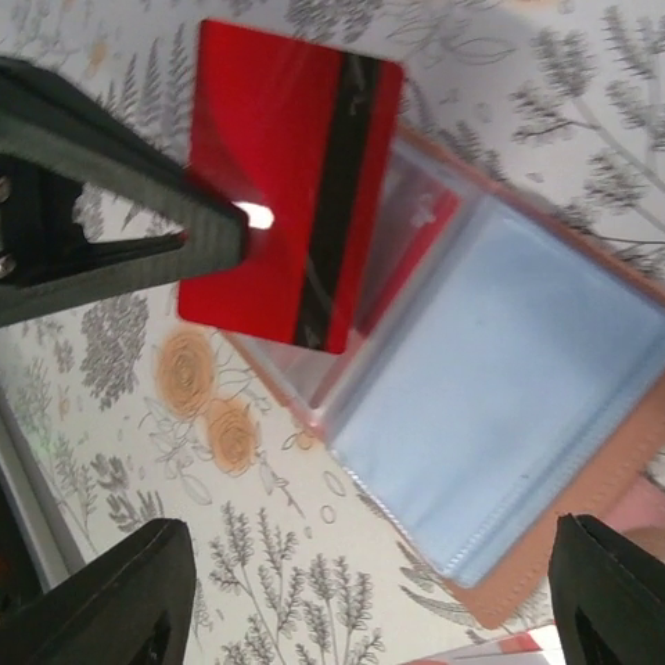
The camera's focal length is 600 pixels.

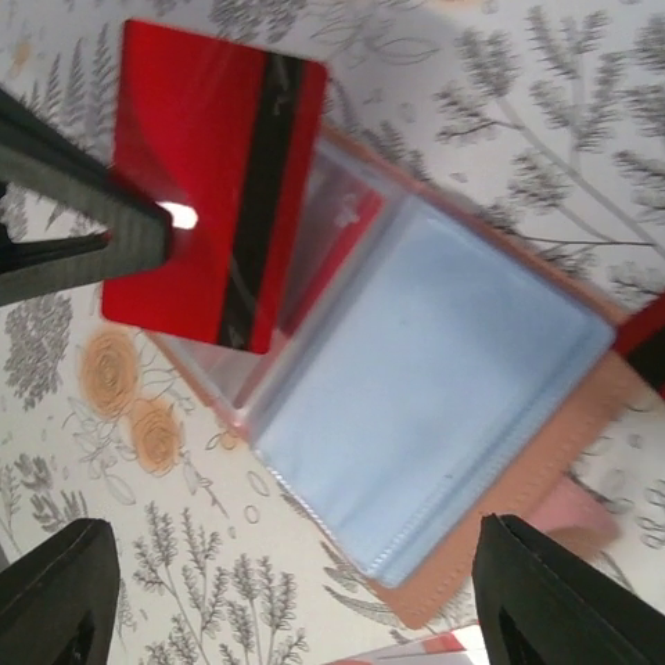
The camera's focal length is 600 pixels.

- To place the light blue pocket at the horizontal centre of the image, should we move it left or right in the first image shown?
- left
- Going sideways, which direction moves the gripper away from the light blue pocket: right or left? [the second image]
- left
